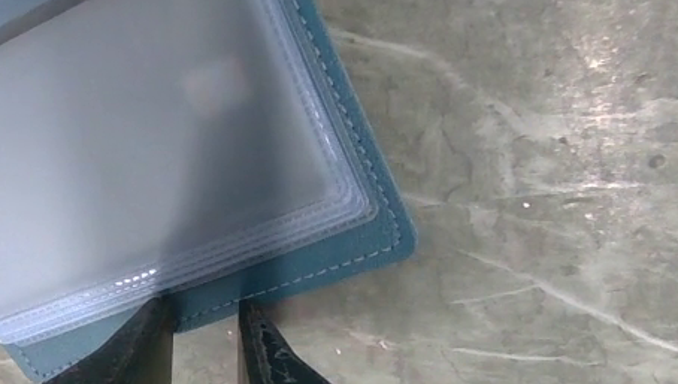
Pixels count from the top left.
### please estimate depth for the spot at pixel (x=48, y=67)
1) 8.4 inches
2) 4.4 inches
2)

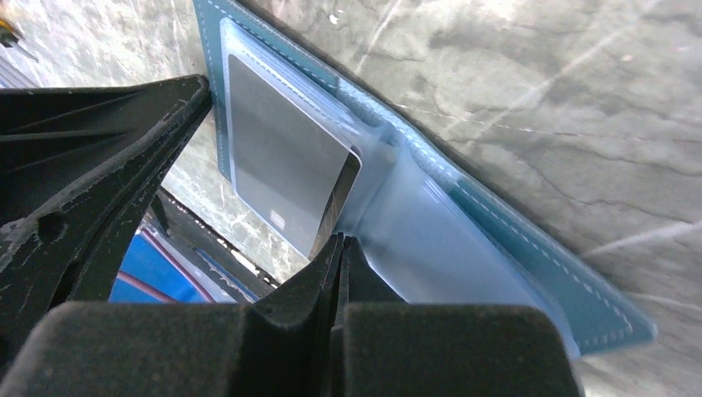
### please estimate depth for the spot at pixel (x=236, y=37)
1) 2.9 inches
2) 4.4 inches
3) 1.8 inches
2)

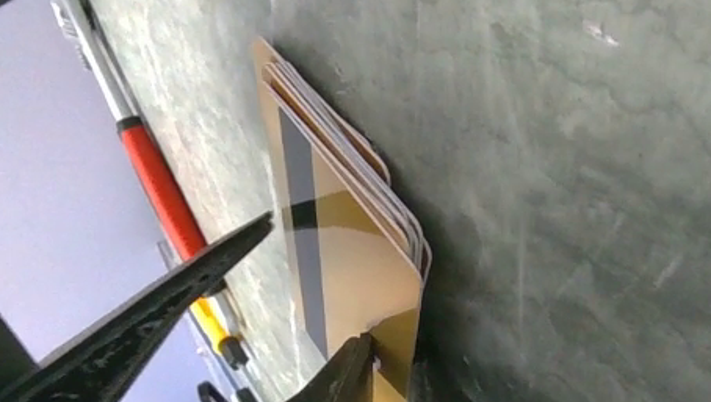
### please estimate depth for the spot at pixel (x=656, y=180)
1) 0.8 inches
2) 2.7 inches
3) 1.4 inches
2)

